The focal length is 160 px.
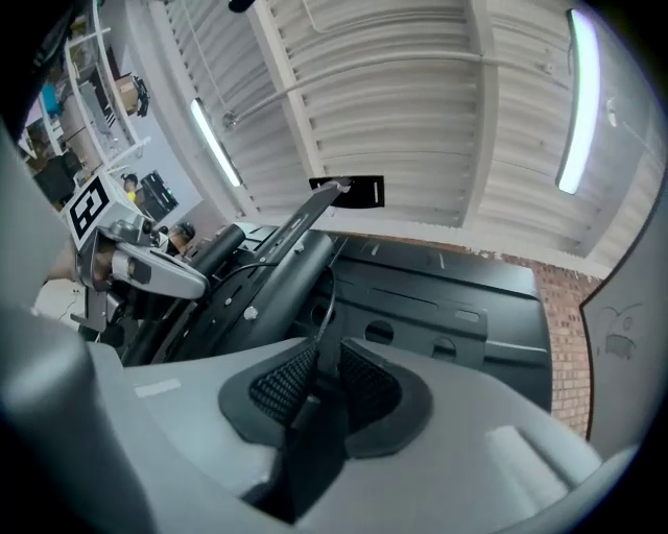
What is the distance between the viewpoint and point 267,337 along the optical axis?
0.131m

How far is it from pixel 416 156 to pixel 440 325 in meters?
1.476

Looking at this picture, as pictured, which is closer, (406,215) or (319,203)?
(319,203)

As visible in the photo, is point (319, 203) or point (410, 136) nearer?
point (319, 203)

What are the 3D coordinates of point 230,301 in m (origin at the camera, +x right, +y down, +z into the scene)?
(-0.153, 0.058, 0.207)

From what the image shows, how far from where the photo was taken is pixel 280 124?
1289 mm

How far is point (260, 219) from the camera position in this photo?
2.385 metres

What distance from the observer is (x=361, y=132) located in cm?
112.4

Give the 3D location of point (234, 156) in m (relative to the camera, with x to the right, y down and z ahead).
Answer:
(-1.454, -1.566, 1.842)

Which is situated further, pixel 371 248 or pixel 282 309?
pixel 371 248

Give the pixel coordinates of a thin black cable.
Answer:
(331,306)

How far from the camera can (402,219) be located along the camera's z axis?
1.622 m

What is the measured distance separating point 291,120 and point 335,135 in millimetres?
414

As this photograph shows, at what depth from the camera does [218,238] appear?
0.886 ft

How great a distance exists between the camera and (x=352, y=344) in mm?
94

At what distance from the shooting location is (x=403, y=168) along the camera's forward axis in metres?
1.218

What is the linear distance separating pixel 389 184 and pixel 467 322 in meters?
1.567

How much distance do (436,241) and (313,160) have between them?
1357 mm
